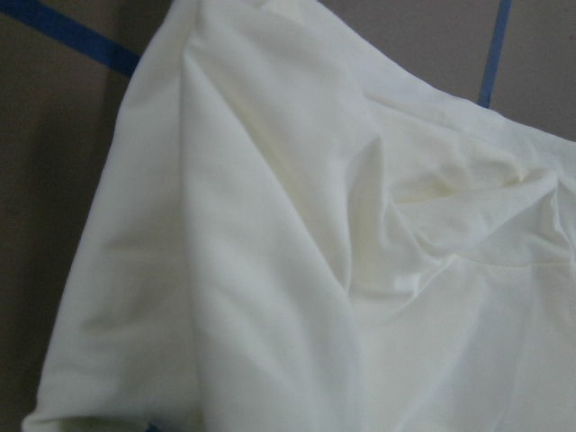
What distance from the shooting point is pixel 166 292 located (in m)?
0.154

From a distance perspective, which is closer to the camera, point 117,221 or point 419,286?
point 117,221

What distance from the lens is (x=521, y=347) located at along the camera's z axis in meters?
0.255

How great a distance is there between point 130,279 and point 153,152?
0.152 feet

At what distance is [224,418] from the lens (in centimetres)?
12.5

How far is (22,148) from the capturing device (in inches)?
5.47

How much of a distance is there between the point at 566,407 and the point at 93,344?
28.7 cm

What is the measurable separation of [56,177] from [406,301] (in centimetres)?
16.2

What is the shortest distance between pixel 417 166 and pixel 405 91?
0.129ft

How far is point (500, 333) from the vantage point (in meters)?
0.247

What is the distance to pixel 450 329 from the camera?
223 millimetres

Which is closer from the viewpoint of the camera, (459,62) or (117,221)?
(117,221)

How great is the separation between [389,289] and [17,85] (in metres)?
0.170

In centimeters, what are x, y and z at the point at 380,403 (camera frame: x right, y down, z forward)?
(4.3, 8.6, 19.5)

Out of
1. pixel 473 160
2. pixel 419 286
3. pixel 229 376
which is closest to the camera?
pixel 229 376

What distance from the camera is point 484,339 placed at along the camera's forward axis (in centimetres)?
23.9

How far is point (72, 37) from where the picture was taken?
148mm

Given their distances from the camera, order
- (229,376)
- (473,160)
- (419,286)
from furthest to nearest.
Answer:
(473,160) > (419,286) > (229,376)

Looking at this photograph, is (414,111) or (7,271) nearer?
(7,271)

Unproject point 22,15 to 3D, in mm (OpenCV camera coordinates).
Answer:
(-91, -69, 141)

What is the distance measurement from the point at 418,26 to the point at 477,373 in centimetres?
19.7

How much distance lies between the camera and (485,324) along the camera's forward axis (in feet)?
0.789

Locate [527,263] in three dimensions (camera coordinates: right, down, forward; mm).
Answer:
(150, 28, 261)
